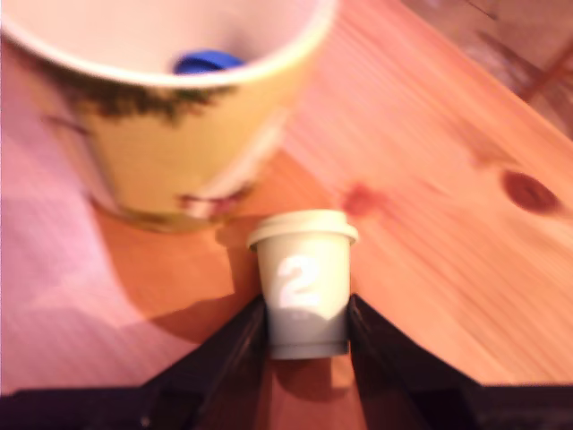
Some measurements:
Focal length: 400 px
Q1. How far off is the cup at x=301, y=246 from whoever took this picture? (Unit: mm)
A1. That's 115 millimeters.

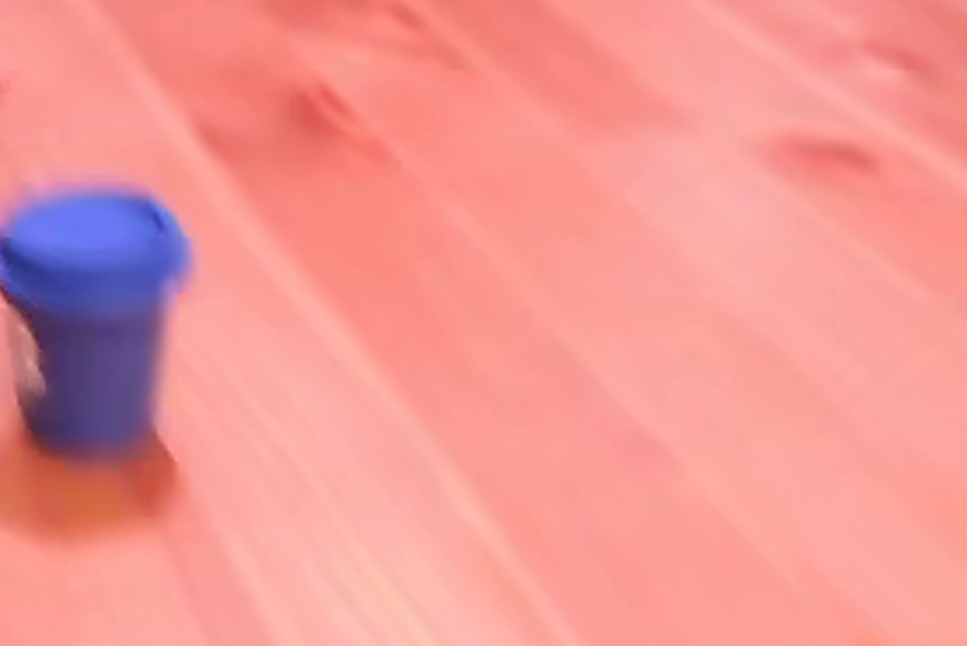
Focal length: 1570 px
Q2. How far off is the cup at x=92, y=260 from whoever took this picture? (Unit: mm)
A2. That's 266 millimeters.

